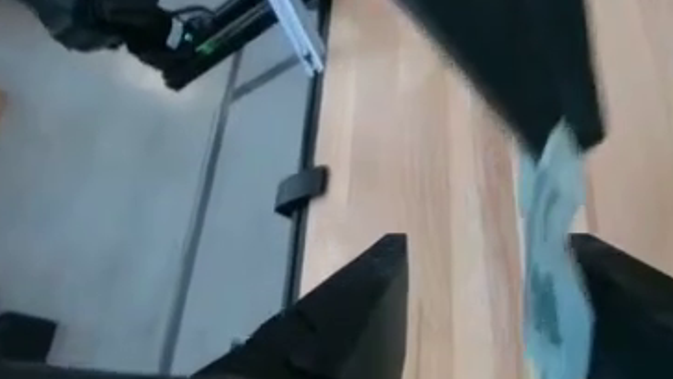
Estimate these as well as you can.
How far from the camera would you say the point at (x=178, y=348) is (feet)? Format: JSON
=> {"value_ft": 7.2}
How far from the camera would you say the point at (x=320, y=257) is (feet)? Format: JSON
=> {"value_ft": 1.5}
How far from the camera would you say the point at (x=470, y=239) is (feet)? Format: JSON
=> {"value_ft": 1.1}
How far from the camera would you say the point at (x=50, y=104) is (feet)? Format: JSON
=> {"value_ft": 14.8}
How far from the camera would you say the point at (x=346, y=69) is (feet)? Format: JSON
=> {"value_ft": 1.7}
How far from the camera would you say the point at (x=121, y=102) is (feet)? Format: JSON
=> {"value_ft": 11.9}
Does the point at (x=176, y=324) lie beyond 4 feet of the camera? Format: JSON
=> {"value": true}
